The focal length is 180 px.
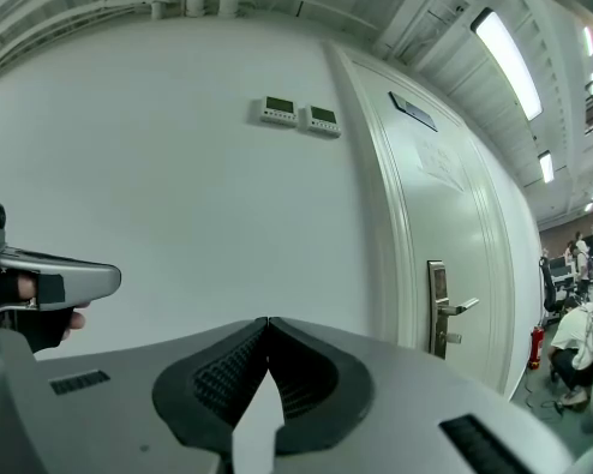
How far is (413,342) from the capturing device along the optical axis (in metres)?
0.365

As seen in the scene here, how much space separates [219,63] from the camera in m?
0.359

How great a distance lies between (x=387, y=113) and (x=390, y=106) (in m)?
0.083

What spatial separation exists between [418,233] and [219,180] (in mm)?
495

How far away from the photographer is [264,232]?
0.980 feet

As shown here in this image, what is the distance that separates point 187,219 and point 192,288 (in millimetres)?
111

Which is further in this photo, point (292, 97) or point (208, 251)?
point (292, 97)

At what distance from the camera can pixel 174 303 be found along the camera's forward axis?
224 mm

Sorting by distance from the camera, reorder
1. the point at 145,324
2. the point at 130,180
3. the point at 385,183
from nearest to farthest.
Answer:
the point at 145,324 < the point at 130,180 < the point at 385,183

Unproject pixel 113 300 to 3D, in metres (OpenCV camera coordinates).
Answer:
(-0.273, 0.104, 0.186)

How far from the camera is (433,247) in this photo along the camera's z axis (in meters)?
0.462

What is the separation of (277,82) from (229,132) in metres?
0.254

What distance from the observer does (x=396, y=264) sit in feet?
1.144

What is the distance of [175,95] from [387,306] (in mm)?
658

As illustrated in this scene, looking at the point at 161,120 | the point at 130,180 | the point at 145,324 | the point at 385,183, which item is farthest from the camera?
the point at 385,183

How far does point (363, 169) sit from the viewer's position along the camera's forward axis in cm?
41.6

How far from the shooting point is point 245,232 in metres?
0.287

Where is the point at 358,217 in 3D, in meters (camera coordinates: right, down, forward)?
(0.131, -0.039, 0.377)

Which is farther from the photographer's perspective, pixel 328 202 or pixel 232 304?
pixel 328 202

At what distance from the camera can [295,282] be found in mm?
299

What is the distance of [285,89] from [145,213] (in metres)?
0.464

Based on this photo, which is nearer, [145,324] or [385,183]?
[145,324]

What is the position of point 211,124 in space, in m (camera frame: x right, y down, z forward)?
(-0.170, -0.235, 0.308)
